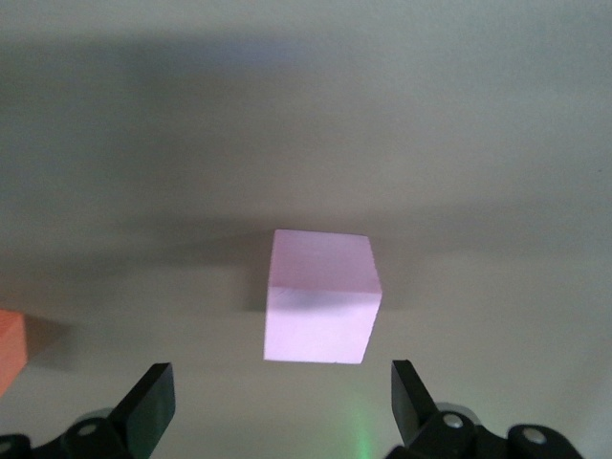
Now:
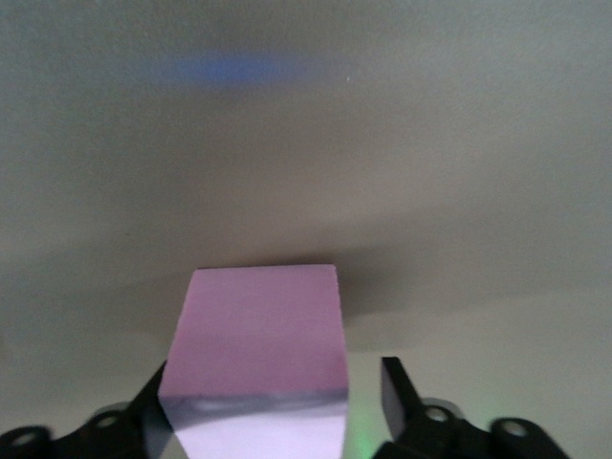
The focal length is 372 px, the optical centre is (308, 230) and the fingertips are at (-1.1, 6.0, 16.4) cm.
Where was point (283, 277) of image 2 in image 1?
[336, 240]
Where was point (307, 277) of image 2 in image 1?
[352, 242]
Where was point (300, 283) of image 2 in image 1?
[348, 245]
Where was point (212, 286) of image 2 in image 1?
[287, 240]
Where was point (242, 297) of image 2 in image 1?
[310, 247]
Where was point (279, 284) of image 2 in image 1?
[334, 243]
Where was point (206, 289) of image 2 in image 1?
[283, 241]
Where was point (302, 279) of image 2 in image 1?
[349, 243]
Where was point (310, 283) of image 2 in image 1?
[354, 245]
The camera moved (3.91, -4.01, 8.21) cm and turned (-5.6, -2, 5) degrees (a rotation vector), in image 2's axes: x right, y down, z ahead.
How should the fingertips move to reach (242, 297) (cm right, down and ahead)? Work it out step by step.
Same point in image 1: (310, 247)
Lens distortion: small
Corrected for the turn = (310, 247) rotated by (5.6, 2, -5) degrees = (323, 210)
Parallax in y = 210 - 297 = -87 px
Pixels from centre = 210 - 230 = -20 px
Depth = (focal length * move down - pixels from centre * move ahead) / parallax = (372 * (-4.01) - (-20) * 8.21) / (-87) = (-1491.72 - (-164.2)) / (-87) = -1327.52 / (-87) = 15.3 cm
Right of the camera = (x - centre x) * depth / focal length = (242 - 308) * 15.3 / 372 = -2.7 cm
Down from the camera = (y - centre y) * depth / focal length = (297 - 230) * 15.3 / 372 = 2.8 cm
From the fingertips = (right, down, depth) - fingertips = (-2.7, 2.8, 15.3) - (-1.1, 6.0, 16.4) = (-1.6, -3.2, -1.1) cm
Would the fingertips close on that exact spot? no
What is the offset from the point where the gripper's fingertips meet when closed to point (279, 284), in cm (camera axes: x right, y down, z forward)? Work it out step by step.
Same point in image 1: (334, 243)
Lens distortion: small
Corrected for the turn = (334, 243) rotated by (5.6, 2, -5) degrees = (347, 204)
Parallax in y = 204 - 284 = -80 px
Pixels from centre = 204 - 230 = -26 px
Depth = (focal length * move down - pixels from centre * move ahead) / parallax = (372 * (-4.01) - (-26) * 8.21) / (-80) = (-1491.72 - (-213.46)) / (-80) = -1278.26 / (-80) = 16.0 cm
Right of the camera = (x - centre x) * depth / focal length = (279 - 308) * 16.0 / 372 = -1.2 cm
Down from the camera = (y - centre y) * depth / focal length = (284 - 230) * 16.0 / 372 = 2.3 cm
From the fingertips = (right, down, depth) - fingertips = (-1.2, 2.3, 16.0) - (-1.1, 6.0, 16.4) = (-0.1, -3.7, -0.4) cm
Would the fingertips close on that exact spot? no
